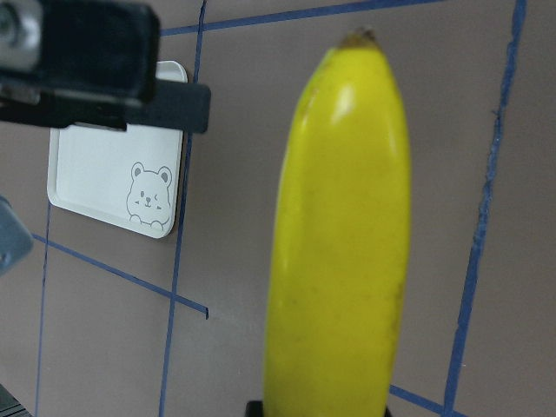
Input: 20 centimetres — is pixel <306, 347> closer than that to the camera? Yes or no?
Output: Yes
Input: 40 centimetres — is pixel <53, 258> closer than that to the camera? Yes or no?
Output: No
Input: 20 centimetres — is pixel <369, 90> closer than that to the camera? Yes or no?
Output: Yes
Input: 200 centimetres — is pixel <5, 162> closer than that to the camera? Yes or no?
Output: Yes
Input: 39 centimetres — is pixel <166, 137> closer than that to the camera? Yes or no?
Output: No
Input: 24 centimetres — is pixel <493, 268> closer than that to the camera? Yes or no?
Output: No
